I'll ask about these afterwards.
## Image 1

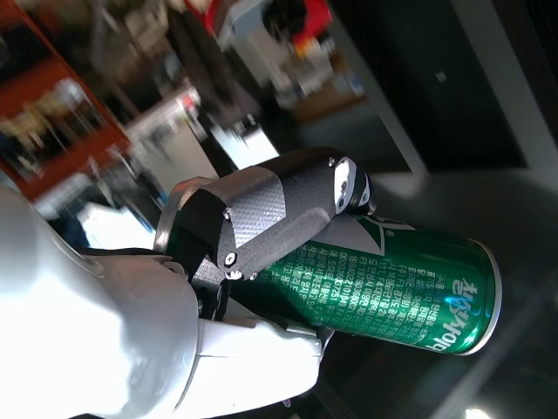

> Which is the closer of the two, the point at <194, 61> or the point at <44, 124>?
From the camera's viewpoint, the closer of the point at <194, 61> and the point at <44, 124> is the point at <44, 124>.
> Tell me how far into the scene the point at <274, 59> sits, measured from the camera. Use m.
Relative to the camera, the point at <274, 59> sits at a depth of 4.32 meters.
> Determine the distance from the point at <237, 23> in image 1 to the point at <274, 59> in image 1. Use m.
The estimated distance from the point at <274, 59> in image 1 to the point at <237, 23> in image 1 is 2.55 meters.
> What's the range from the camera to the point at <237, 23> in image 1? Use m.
The distance from the camera to the point at <237, 23> in image 1 comes out to 1.92 meters.
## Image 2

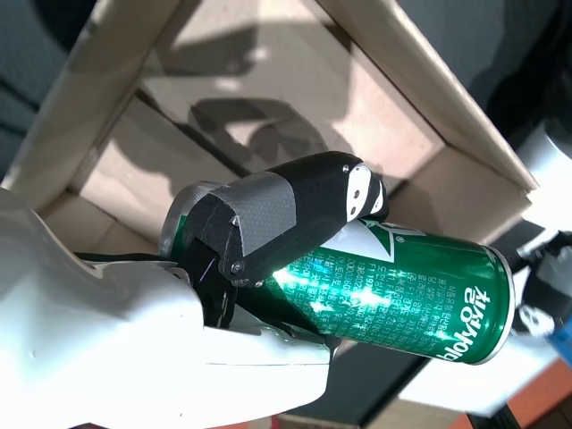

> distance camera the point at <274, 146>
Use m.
The photo places the point at <274, 146> at a depth of 0.25 meters.
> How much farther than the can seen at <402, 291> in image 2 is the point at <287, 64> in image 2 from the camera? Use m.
The depth gap between the can seen at <402, 291> in image 2 and the farther point at <287, 64> in image 2 is 0.11 meters.
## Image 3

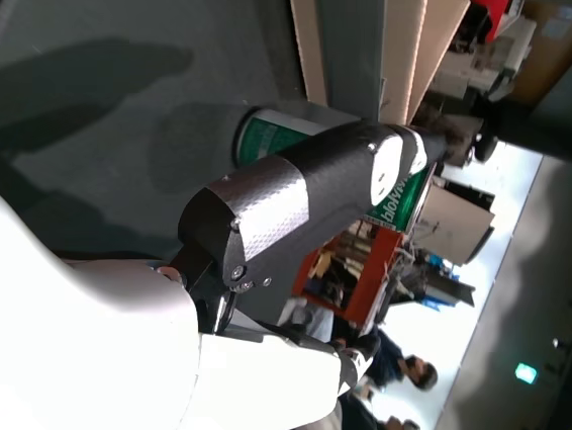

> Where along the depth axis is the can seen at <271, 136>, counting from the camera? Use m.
The estimated depth of the can seen at <271, 136> from the camera is 0.27 meters.
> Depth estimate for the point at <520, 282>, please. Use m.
From the viewpoint of this photo, the point at <520, 282> is 4.59 meters away.
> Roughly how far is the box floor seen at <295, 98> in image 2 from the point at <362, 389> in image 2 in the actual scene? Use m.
Measured point to point, the box floor seen at <295, 98> in image 2 and the point at <362, 389> in image 2 are 0.35 meters apart.
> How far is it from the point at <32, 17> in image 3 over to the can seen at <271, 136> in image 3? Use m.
Between the point at <32, 17> in image 3 and the can seen at <271, 136> in image 3, the distance is 0.16 meters.
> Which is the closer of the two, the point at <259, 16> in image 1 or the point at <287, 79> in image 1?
The point at <259, 16> in image 1 and the point at <287, 79> in image 1 differ in depth, and the closer of them is the point at <259, 16> in image 1.
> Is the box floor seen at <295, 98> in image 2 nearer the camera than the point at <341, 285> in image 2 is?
no
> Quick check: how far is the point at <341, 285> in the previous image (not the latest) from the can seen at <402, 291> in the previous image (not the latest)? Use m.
The can seen at <402, 291> in the previous image (not the latest) lies at a distance from the point at <341, 285> in the previous image (not the latest) of about 0.02 meters.
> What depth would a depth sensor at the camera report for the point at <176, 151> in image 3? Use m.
The range from the camera to the point at <176, 151> in image 3 is 0.22 meters.
